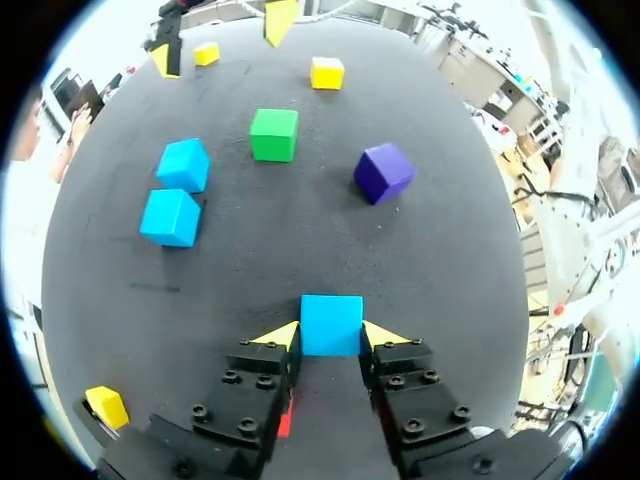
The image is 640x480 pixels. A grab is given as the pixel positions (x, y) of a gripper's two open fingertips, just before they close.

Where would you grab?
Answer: [[357, 201], [413, 186]]

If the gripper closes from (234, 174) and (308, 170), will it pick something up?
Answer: No

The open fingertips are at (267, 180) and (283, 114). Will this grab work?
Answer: Yes

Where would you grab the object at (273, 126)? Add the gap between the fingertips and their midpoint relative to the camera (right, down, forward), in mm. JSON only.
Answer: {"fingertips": [[243, 142], [309, 144]], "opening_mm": 55, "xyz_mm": [-43, -81, 150]}

